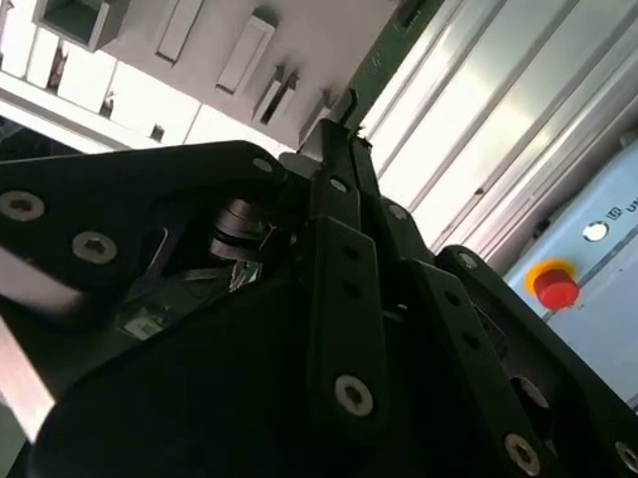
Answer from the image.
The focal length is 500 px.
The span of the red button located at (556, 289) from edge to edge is 2.7 cm.
